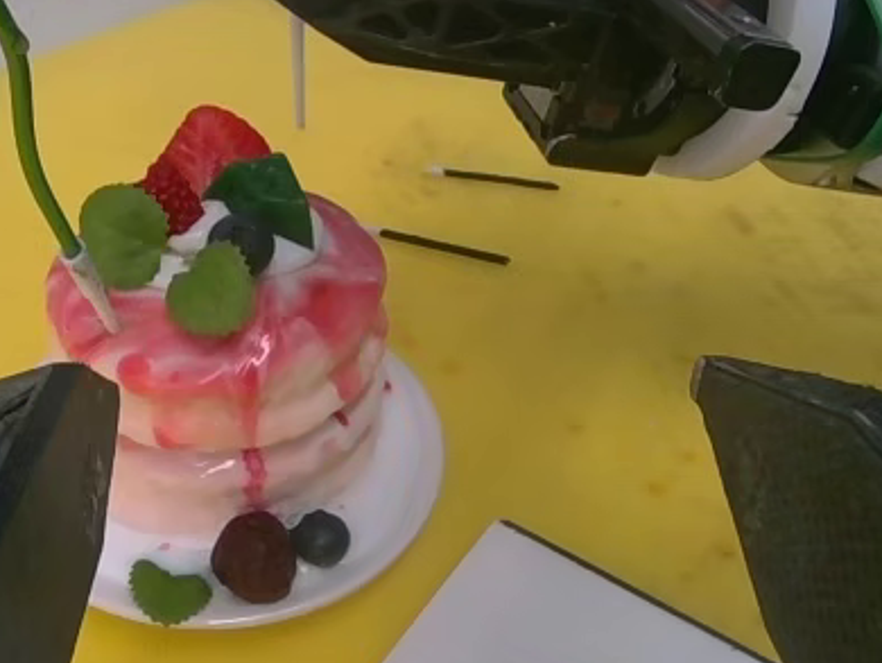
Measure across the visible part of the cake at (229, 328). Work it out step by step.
Real size: about 9.7 cm
Opposite edges: (171, 142), (288, 518)
Size in pixels = sqrt((288 - 171)^2 + (518 - 142)^2) = 394 px
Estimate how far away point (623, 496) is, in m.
0.25
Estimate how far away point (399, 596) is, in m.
0.22
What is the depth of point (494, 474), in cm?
25.9
